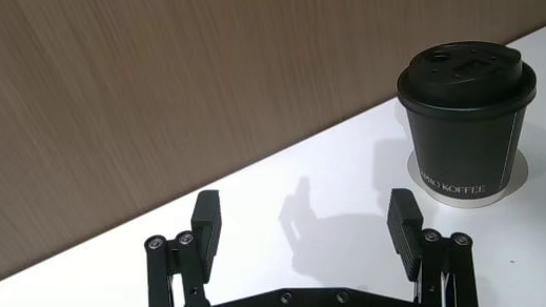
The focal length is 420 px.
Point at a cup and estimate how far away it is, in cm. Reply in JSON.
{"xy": [465, 91], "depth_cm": 25.4}
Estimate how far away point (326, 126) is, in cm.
44.6
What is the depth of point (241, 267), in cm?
30.1
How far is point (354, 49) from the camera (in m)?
0.425
